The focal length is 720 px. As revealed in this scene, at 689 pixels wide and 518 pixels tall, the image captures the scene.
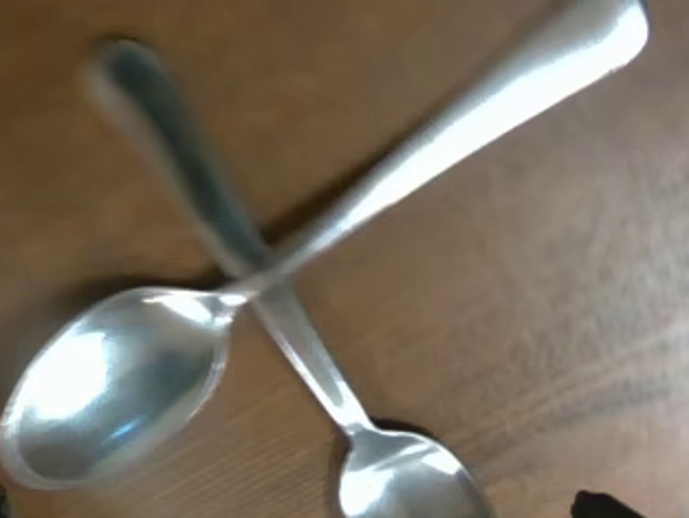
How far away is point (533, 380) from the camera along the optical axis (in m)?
0.214

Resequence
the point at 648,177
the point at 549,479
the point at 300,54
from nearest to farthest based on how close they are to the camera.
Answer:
1. the point at 300,54
2. the point at 648,177
3. the point at 549,479

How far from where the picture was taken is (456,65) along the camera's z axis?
18.0 centimetres

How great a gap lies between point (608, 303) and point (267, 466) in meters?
0.110

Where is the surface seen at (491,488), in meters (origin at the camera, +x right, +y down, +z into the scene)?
(0.045, 0.071, 0.225)

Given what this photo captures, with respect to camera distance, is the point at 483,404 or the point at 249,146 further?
the point at 483,404

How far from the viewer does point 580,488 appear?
229mm

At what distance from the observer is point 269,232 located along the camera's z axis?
18.8 centimetres

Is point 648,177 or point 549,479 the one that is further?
point 549,479

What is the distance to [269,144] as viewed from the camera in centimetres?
18.0

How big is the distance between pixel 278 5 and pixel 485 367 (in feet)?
0.377

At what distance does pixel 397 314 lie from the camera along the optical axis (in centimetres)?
20.1

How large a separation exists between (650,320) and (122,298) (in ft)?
0.488

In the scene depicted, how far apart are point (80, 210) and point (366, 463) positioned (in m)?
0.109

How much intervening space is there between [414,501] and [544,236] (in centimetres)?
8.7

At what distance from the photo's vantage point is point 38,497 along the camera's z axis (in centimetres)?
20.6

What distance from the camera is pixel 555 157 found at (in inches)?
7.55

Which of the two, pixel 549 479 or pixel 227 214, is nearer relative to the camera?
pixel 227 214

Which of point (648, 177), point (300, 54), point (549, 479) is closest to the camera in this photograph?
point (300, 54)

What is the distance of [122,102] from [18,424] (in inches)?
3.39

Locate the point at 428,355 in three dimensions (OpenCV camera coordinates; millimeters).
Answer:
(23, 28, 207)

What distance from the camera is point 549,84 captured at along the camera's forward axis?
18.4 centimetres

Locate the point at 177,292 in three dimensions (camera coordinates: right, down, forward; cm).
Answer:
(-4.4, 0.9, 18.6)
